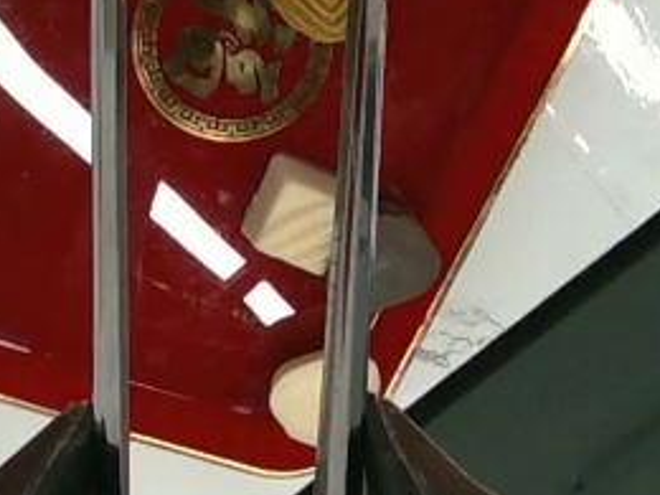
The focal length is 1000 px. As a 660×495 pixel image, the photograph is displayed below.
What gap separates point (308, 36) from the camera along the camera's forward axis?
0.907 ft

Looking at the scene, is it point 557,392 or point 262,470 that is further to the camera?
point 557,392

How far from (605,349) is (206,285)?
0.132 metres

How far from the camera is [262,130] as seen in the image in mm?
284

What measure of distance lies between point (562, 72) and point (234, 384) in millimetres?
135

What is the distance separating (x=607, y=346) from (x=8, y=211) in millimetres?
194

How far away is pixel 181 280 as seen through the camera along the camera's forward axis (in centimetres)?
29.9

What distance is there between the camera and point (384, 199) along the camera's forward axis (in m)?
0.297

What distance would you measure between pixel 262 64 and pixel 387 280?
70 mm

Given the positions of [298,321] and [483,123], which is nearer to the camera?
[483,123]

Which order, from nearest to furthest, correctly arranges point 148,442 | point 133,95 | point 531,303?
point 133,95, point 148,442, point 531,303

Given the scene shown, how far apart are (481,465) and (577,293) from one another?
0.068 meters

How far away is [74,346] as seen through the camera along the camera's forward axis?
30.1 centimetres

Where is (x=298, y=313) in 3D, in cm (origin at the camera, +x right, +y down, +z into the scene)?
(-1.0, 2.1, 30.9)

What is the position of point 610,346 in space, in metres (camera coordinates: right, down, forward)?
(0.090, 0.033, 0.332)

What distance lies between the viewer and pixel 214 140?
0.931ft

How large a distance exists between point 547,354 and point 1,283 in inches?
6.87

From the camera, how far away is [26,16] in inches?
10.33

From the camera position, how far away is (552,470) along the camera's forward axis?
347 millimetres

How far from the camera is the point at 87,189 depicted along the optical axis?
283mm

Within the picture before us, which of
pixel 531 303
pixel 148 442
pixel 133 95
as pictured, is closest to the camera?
pixel 133 95

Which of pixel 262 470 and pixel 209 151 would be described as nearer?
pixel 209 151

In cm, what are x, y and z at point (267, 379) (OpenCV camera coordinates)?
(-2.0, 4.2, 31.6)
